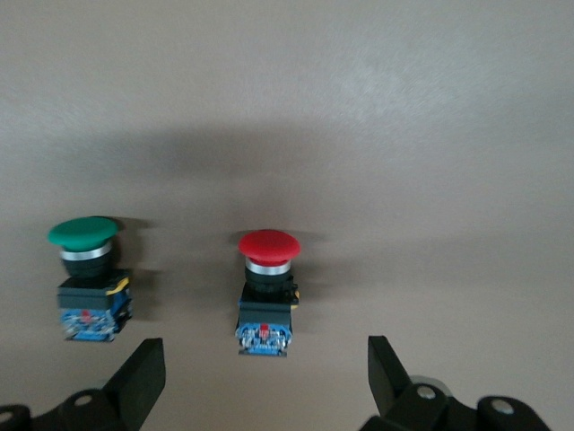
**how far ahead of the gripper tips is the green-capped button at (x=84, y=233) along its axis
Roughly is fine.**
Around 5 centimeters.

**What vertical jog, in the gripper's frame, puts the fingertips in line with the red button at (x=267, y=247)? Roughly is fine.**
4 centimeters up.

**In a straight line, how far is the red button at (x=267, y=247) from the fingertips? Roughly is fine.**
Around 6 centimeters.

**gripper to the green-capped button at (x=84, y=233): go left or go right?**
Left.

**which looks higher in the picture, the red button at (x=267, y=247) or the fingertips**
The red button at (x=267, y=247).

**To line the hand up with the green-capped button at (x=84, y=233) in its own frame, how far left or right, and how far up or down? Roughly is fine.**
11 centimeters to the left, then 4 centimeters up.

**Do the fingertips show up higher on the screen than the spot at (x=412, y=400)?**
Yes.

